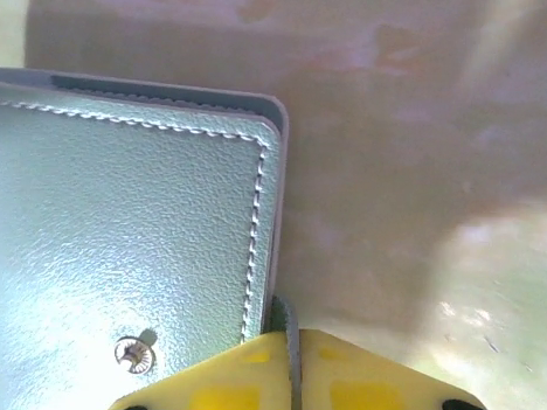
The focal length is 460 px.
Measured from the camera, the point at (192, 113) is 0.08 metres away.
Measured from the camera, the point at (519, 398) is 0.10 metres away.
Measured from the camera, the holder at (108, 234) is 0.09 metres away.
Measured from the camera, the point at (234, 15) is 0.09 metres away.
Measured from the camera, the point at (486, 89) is 0.08 metres away.
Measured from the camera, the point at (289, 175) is 0.10 metres away.
